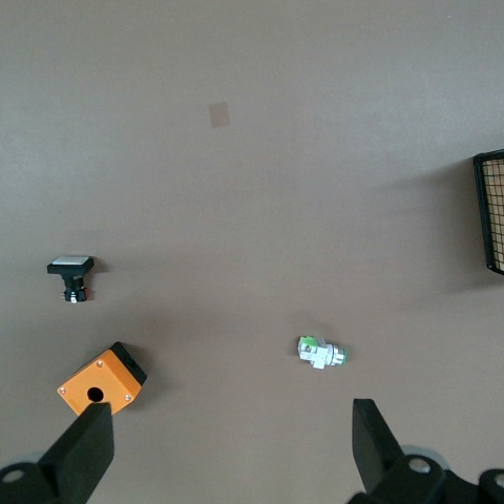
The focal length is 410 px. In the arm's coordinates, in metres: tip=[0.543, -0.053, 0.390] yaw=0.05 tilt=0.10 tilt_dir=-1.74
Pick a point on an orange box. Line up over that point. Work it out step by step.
Orange box: pixel (111, 378)
Spot straight below the gripper: (259, 248)
Offset right in the picture ≈ -0.192 m
Offset up in the picture ≈ -0.157 m
Picture right, in the arm's axes = (cos(yaw), sin(yaw)) = (cos(0.05), sin(0.05)) = (0.999, 0.050)
Picture up, in the arm's axes = (-sin(yaw), cos(yaw)) = (-0.050, 0.999)
Move = offset right × picture right + offset up × picture up = -0.192 × (0.999, 0.050) + (-0.157) × (-0.050, 0.999) = (-0.184, -0.166) m
Target = tip + move = (0.543, -0.053) + (-0.184, -0.166) = (0.359, -0.219) m
Length of the move = √((-0.184)² + (-0.166)²) = 0.248 m
Lined up before moving (within 0.02 m)? 0.248 ≥ 0.02, so no
